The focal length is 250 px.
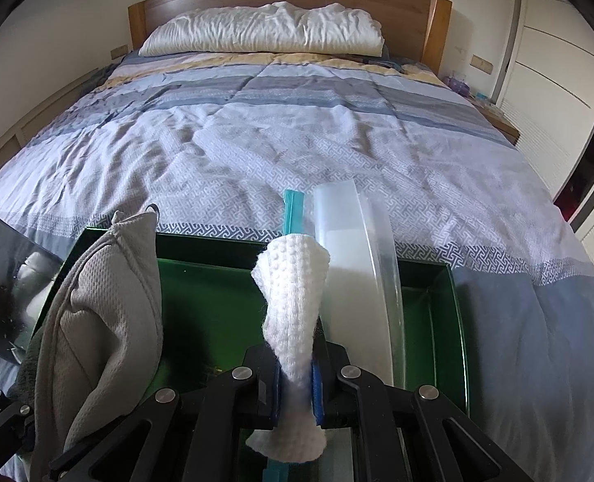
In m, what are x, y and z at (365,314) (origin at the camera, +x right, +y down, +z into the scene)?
(0.036, 0.037, 0.126)

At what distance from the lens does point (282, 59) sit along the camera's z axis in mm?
768

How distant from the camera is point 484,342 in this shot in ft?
0.465

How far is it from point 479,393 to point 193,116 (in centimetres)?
51.6

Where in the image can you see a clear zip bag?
(356,275)

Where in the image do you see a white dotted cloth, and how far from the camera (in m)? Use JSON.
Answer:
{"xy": [294, 291], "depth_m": 0.100}

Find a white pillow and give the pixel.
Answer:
(266, 29)

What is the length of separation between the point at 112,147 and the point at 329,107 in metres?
0.375

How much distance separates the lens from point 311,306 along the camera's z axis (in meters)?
0.098

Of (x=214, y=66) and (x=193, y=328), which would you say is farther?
(x=214, y=66)

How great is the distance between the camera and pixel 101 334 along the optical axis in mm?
80

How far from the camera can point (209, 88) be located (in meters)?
0.518

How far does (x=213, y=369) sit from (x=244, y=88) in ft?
1.879

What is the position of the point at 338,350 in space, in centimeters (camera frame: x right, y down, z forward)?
(1.6, 4.1, 9.0)

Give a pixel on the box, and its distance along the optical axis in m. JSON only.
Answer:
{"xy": [458, 307], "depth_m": 0.136}

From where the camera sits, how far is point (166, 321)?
6.21 inches

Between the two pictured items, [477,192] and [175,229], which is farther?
[477,192]

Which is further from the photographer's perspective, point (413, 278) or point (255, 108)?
point (255, 108)

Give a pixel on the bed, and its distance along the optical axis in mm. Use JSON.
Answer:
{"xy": [290, 136], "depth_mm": 313}

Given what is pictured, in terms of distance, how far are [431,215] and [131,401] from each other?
0.891 ft

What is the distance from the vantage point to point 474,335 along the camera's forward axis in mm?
145

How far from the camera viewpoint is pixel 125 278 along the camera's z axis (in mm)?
95
